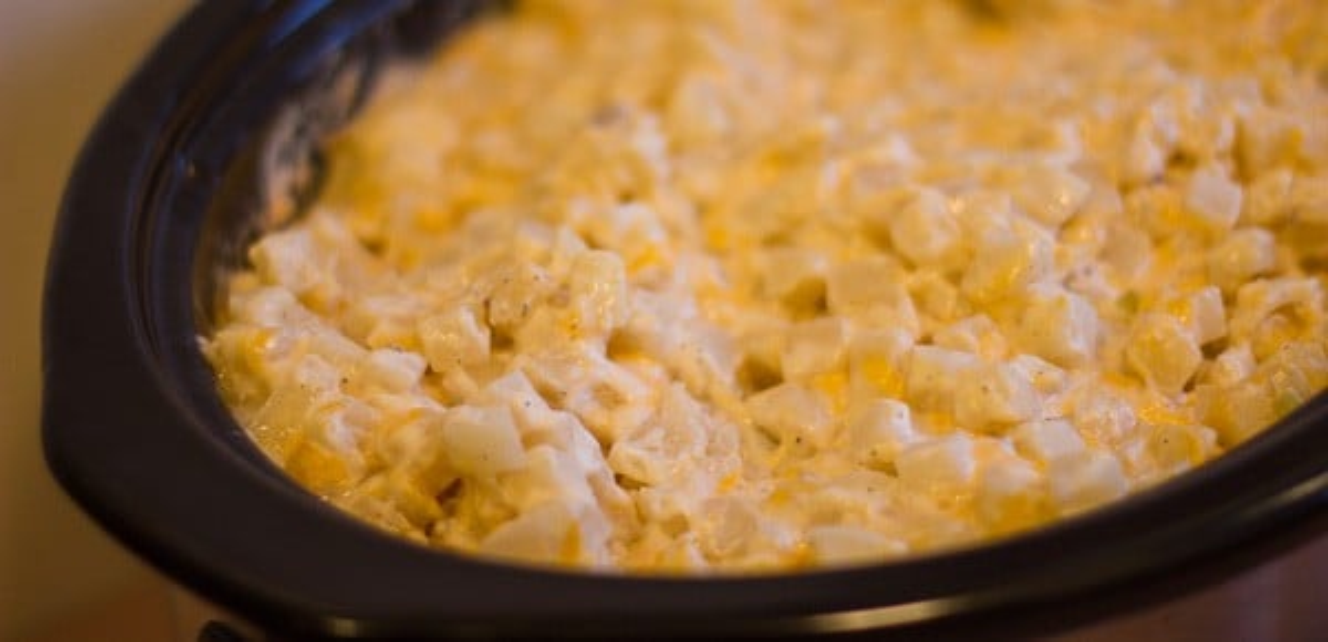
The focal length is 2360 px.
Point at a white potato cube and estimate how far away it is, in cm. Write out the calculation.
Location: (851, 545)
Endpoints: (808, 541), (906, 550)
Apparent span = √((906 − 808)² + (550 − 541)²) = 98 px
Real span ≈ 1.3 cm
Depth = focal length × real span / apparent span = 2360 × 1.3 / 98 = 31.3 cm
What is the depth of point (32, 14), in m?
0.406
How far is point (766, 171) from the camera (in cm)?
41.1
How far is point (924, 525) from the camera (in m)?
0.323
